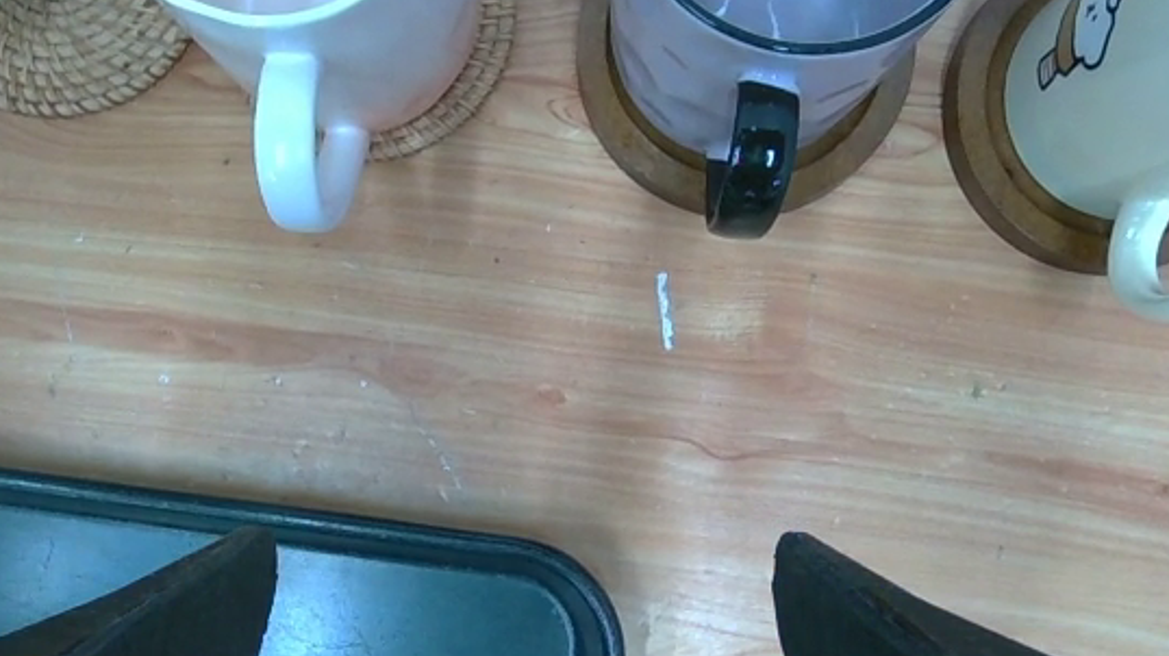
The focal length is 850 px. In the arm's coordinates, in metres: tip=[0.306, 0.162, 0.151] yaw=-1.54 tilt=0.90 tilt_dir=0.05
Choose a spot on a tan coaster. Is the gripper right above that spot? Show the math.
Tan coaster: pixel (1048, 231)
Spot straight below the gripper: (545, 516)
Gap right in the image: about 0.163 m
Gap up in the image: about 0.093 m
Image right, in the arm's axes = (cos(yaw), sin(yaw)) = (cos(-1.54), sin(-1.54)) = (0.031, -1.000)
Image up, in the arm's axes = (-sin(yaw), cos(yaw)) = (1.000, 0.031)
Move = gap right * image right + gap up * image up = 0.163 * (0.031, -1.000) + 0.093 * (1.000, 0.031) = (0.098, -0.160) m
Goal = tip + move = (0.306, 0.162) + (0.098, -0.160) = (0.404, 0.002) m
Distance to move = sqrt(0.098^2 + (-0.160)^2) = 0.188 m
Lined up (within 0.02 m)? 0.188 >= 0.02, so no
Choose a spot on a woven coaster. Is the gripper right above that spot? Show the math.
Woven coaster: pixel (77, 38)
Spot straight below the gripper: (545, 516)
Gap right in the image: about -0.158 m
Gap up in the image: about 0.161 m
Image right, in the arm's axes = (cos(yaw), sin(yaw)) = (cos(-1.54), sin(-1.54)) = (0.031, -1.000)
Image up, in the arm's axes = (-sin(yaw), cos(yaw)) = (1.000, 0.031)
Move = gap right * image right + gap up * image up = -0.158 * (0.031, -1.000) + 0.161 * (1.000, 0.031) = (0.156, 0.163) m
Goal = tip + move = (0.306, 0.162) + (0.156, 0.163) = (0.462, 0.325) m
Distance to move = sqrt(0.156^2 + 0.163^2) = 0.226 m
Lined up (within 0.02 m)? 0.226 >= 0.02, so no
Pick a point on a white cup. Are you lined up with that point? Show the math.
White cup: pixel (342, 27)
Spot straight below the gripper: (545, 516)
Gap right in the image: about -0.045 m
Gap up in the image: about 0.118 m
Image right, in the arm's axes = (cos(yaw), sin(yaw)) = (cos(-1.54), sin(-1.54)) = (0.031, -1.000)
Image up, in the arm's axes = (-sin(yaw), cos(yaw)) = (1.000, 0.031)
Move = gap right * image right + gap up * image up = -0.045 * (0.031, -1.000) + 0.118 * (1.000, 0.031) = (0.117, 0.049) m
Goal = tip + move = (0.306, 0.162) + (0.117, 0.049) = (0.423, 0.211) m
Distance to move = sqrt(0.117^2 + 0.049^2) = 0.127 m
Lined up (within 0.02 m)? 0.127 >= 0.02, so no
